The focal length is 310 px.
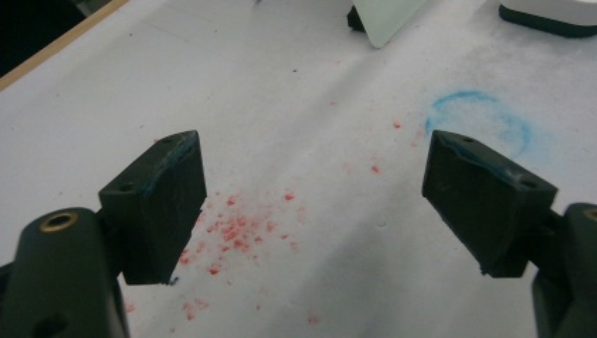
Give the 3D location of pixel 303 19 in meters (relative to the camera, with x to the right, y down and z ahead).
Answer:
(0.004, -0.118, 0.239)

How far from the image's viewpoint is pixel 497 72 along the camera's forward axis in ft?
0.543

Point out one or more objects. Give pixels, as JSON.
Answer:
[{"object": "smeared blue ring", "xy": [483, 127]}, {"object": "block", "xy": [552, 13]}]

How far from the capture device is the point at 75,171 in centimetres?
21.3

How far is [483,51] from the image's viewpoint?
0.577 ft

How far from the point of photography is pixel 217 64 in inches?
9.32

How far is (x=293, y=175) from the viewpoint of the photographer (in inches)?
6.46

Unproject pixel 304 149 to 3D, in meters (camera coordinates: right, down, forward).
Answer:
(0.003, -0.011, 0.171)

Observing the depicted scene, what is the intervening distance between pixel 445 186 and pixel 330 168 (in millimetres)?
72

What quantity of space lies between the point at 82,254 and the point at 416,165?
0.443ft

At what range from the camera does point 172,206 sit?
0.086m

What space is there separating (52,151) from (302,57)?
20.2 cm

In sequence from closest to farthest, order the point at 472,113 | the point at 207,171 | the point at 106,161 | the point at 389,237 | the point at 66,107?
the point at 389,237 < the point at 472,113 < the point at 207,171 < the point at 106,161 < the point at 66,107

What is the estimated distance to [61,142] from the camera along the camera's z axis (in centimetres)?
23.5

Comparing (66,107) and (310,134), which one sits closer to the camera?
(310,134)

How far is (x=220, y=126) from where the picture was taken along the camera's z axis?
0.199m

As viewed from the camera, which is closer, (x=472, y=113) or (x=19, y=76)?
(x=472, y=113)

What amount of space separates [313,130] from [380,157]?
4.3cm
